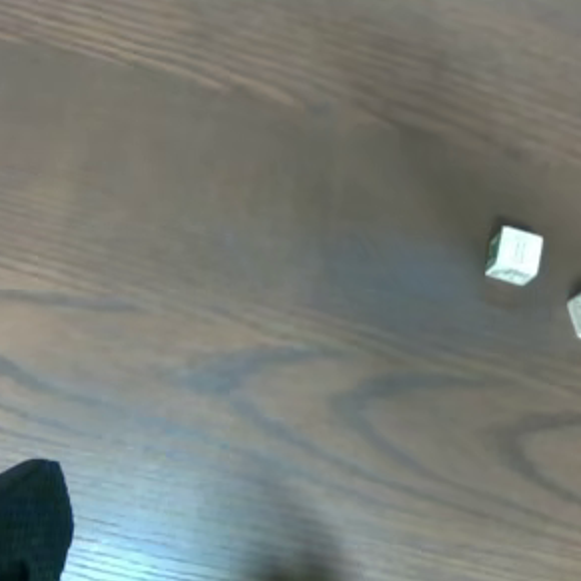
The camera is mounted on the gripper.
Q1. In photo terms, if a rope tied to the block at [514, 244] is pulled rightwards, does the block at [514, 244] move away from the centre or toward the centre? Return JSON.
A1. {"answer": "away from the centre"}

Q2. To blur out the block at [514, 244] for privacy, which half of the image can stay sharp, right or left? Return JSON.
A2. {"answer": "left"}

